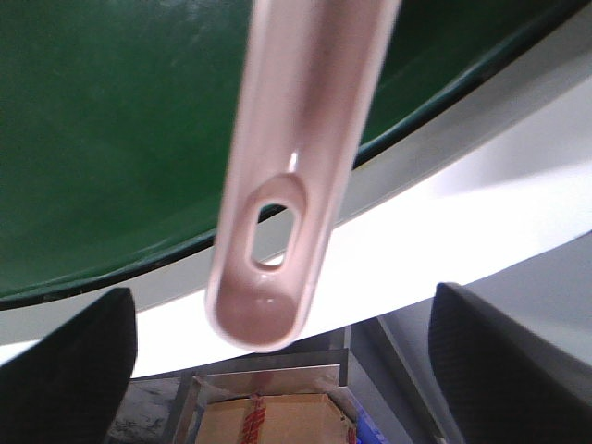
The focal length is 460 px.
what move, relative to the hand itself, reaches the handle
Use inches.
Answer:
right: 0.3 / up: 2.6 / forward: 0.6
